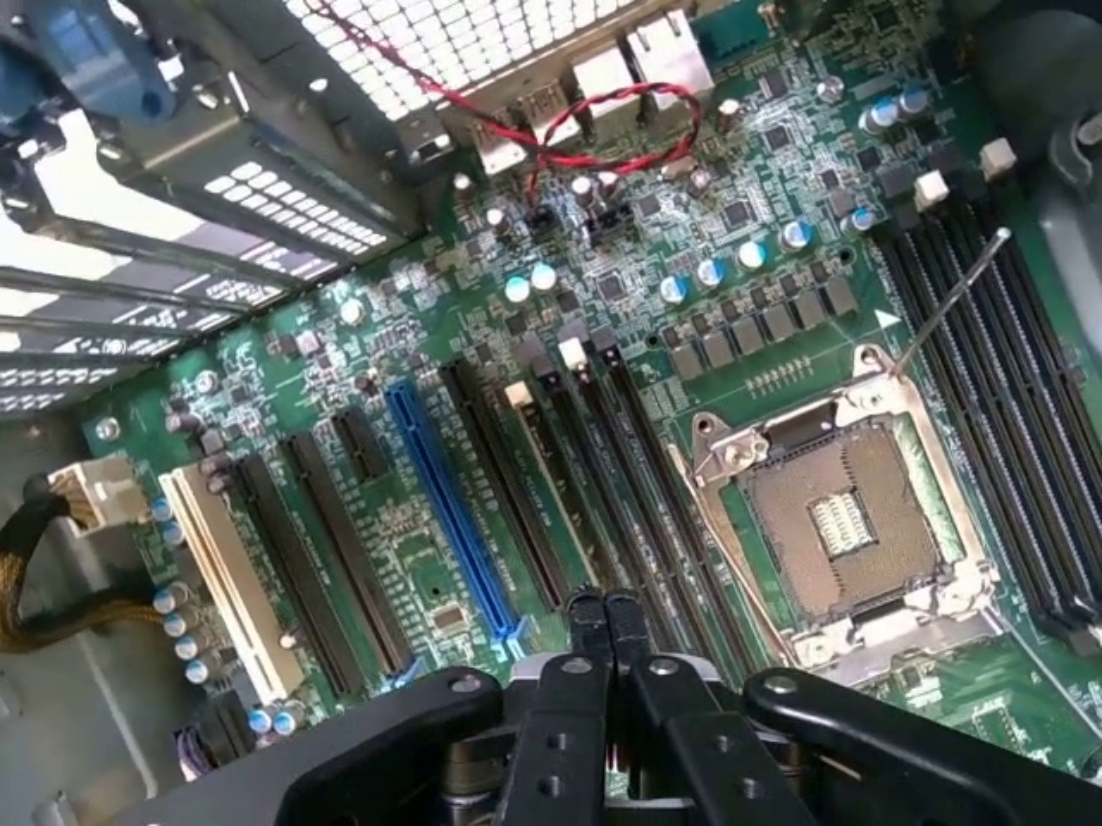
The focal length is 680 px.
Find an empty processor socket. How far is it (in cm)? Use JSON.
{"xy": [842, 517], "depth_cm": 22.1}
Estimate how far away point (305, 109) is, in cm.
14.6
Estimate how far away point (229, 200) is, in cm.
14.3
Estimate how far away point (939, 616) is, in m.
0.21
